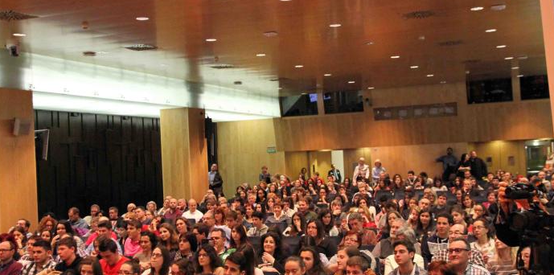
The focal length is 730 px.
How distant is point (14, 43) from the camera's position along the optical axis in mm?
12843

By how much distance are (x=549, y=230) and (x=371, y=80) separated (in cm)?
1921

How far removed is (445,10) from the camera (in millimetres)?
11368

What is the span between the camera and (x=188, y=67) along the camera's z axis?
55.5 ft

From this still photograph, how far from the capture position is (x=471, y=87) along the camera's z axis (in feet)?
80.2

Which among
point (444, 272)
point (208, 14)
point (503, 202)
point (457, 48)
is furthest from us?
point (457, 48)

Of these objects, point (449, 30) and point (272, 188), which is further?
point (272, 188)

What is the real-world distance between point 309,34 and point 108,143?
33.2ft

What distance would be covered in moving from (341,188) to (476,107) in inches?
366

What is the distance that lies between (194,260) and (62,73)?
9.40 metres

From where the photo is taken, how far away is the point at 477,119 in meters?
24.4

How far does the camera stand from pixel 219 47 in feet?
46.1

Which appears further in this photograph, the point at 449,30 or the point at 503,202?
the point at 449,30

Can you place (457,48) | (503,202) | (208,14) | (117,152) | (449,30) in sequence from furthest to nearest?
(117,152), (457,48), (449,30), (208,14), (503,202)

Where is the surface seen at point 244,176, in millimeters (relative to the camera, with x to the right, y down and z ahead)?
(-1242, 1512, 28509)

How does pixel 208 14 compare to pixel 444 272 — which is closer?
pixel 444 272

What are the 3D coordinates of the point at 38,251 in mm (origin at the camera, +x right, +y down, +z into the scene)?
(-2462, 1175, 7656)

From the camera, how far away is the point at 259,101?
25.7 meters

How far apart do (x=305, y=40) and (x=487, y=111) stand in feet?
40.9

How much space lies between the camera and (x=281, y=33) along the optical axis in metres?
12.8

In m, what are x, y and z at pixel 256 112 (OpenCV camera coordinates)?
(-0.72, -0.85, 25.49)

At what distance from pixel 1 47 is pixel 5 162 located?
221 centimetres

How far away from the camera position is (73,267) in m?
6.84
